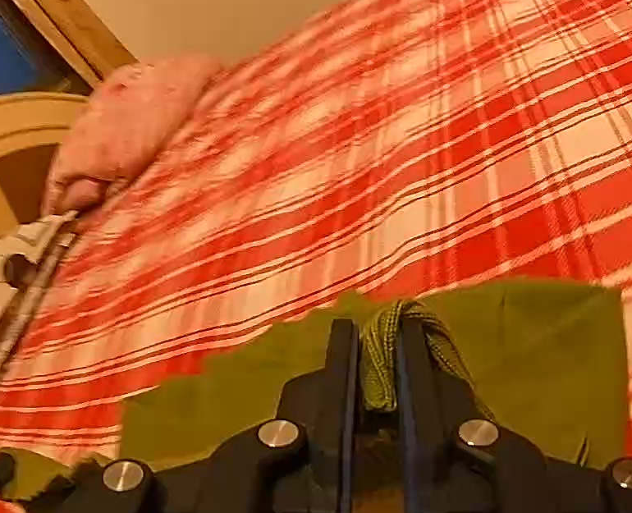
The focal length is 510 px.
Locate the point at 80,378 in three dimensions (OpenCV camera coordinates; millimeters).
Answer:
(-311, 165, 600)

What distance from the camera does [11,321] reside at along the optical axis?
2.989ft

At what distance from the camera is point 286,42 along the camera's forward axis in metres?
1.15

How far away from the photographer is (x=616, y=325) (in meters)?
0.23

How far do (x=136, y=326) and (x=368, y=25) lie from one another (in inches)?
25.71

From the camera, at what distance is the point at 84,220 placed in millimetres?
1121

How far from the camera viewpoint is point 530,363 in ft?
0.78

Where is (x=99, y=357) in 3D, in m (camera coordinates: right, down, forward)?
(-0.280, 0.135, 0.603)

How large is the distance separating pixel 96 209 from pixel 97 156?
0.14 metres

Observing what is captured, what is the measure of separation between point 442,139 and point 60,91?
1.65 m

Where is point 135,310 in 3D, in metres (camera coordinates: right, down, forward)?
(-0.234, 0.074, 0.625)

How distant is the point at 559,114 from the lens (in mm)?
371

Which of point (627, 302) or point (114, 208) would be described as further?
point (114, 208)

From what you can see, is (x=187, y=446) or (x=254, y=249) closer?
(x=187, y=446)

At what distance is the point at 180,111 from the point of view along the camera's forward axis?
1253 mm

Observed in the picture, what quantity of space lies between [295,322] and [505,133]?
0.24m

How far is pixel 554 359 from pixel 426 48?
1.699ft

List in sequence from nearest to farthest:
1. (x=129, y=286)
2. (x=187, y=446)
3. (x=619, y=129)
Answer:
1. (x=619, y=129)
2. (x=187, y=446)
3. (x=129, y=286)

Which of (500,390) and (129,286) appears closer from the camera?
(500,390)

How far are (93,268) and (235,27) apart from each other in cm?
134.1

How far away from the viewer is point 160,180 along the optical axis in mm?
934

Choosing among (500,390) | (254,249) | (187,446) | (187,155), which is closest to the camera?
(500,390)

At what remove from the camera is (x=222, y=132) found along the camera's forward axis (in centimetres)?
90.6
